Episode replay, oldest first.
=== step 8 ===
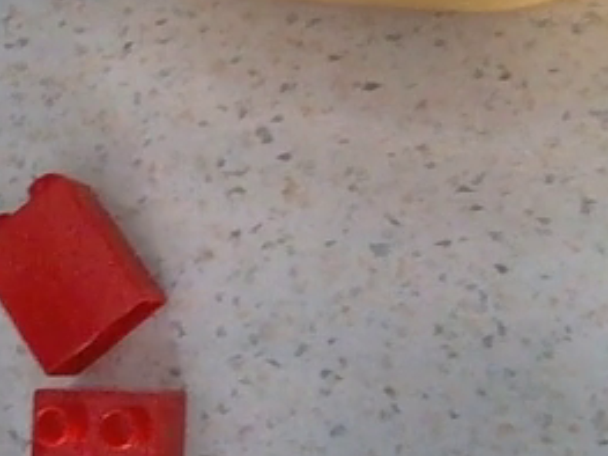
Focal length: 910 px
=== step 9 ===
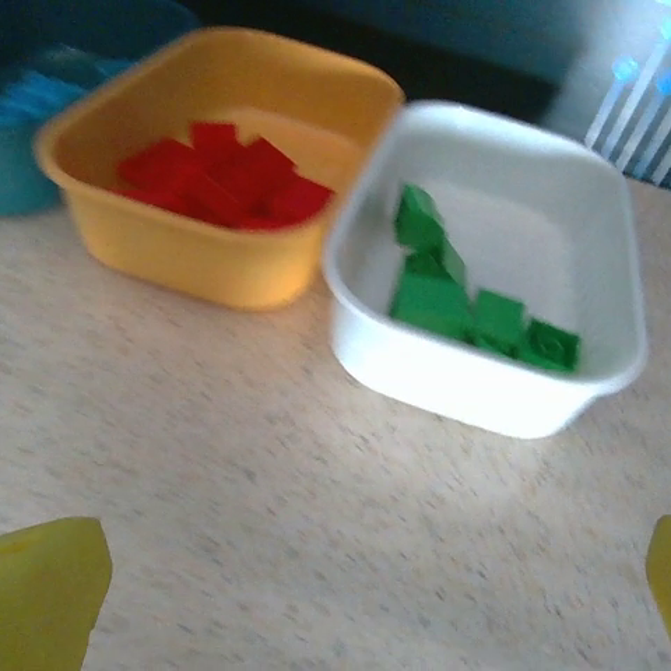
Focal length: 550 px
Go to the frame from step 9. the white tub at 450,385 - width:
163 millimetres.
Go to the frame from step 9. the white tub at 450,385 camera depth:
259 millimetres.
